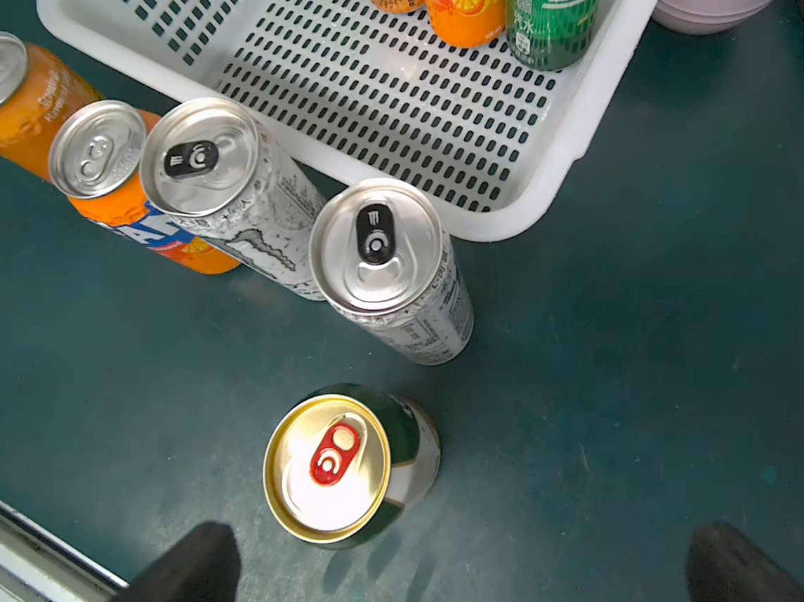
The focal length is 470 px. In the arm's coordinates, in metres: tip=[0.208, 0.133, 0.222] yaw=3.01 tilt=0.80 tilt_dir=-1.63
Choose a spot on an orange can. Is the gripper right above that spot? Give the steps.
Orange can: pixel (5, 88)
Spot straight below the gripper: (479, 492)
Offset right in the picture ≈ -0.259 m
Offset up in the picture ≈ 0.198 m
Picture right, in the arm's axes = (cos(yaw), sin(yaw)) = (cos(3.01), sin(3.01)) = (-0.991, 0.131)
Picture up, in the arm's axes = (-sin(yaw), cos(yaw)) = (-0.131, -0.991)
Move = offset right × picture right + offset up × picture up = -0.259 × (-0.991, 0.131) + 0.198 × (-0.131, -0.991) = (0.231, -0.230) m
New position = tip + move = (0.208, 0.133) + (0.231, -0.230) = (0.439, -0.097) m
Length of the move = √(0.231² + (-0.230)²) = 0.326 m
Lined up (within 0.02 m)? 0.326 ≥ 0.02, so no
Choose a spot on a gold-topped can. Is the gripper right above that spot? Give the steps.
Gold-topped can: pixel (352, 453)
Spot straight below the gripper: (479, 492)
Offset right in the picture ≈ -0.050 m
Offset up in the picture ≈ 0.020 m
Picture right, in the arm's axes = (cos(yaw), sin(yaw)) = (cos(3.01), sin(3.01)) = (-0.991, 0.131)
Picture up, in the arm's axes = (-sin(yaw), cos(yaw)) = (-0.131, -0.991)
Move = offset right × picture right + offset up × picture up = -0.050 × (-0.991, 0.131) + 0.020 × (-0.131, -0.991) = (0.047, -0.026) m
New position = tip + move = (0.208, 0.133) + (0.047, -0.026) = (0.255, 0.107) m
Length of the move = √(0.047² + (-0.026)²) = 0.054 m
Lined up (within 0.02 m)? 0.054 ≥ 0.02, so no
